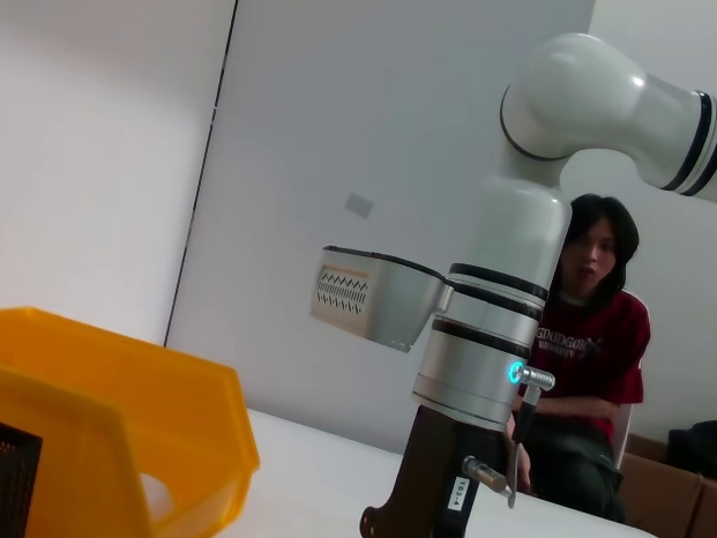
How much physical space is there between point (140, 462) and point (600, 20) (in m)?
2.324

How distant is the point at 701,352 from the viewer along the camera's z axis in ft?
7.966

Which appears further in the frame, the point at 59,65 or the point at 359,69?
the point at 359,69

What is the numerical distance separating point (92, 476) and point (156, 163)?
41.5 centimetres

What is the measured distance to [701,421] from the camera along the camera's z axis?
95.27 inches

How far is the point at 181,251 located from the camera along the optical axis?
82.5 cm

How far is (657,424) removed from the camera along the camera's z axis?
2.470 m

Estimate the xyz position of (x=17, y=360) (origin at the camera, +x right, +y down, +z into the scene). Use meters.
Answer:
(-0.256, 0.069, 0.532)

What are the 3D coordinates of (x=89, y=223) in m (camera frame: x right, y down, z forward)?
(-0.245, -0.042, 0.644)

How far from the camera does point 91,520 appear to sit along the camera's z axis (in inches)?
15.04

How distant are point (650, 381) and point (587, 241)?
1116 mm

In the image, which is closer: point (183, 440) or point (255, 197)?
point (183, 440)

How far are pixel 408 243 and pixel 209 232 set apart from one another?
0.771ft

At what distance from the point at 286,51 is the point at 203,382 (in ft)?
1.459

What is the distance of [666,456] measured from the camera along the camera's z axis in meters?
2.509

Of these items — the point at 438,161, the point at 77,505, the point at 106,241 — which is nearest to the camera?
the point at 77,505

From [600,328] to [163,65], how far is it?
131.9 cm

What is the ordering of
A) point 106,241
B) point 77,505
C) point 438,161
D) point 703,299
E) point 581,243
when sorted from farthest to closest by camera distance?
point 703,299, point 581,243, point 438,161, point 106,241, point 77,505

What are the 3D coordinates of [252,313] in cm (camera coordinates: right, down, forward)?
(-12.3, 5.2, 81.5)

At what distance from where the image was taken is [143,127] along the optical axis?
68.9 cm

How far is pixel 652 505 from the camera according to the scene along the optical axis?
228.7 cm

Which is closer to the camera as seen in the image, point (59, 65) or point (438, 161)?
point (59, 65)

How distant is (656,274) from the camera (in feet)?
7.969
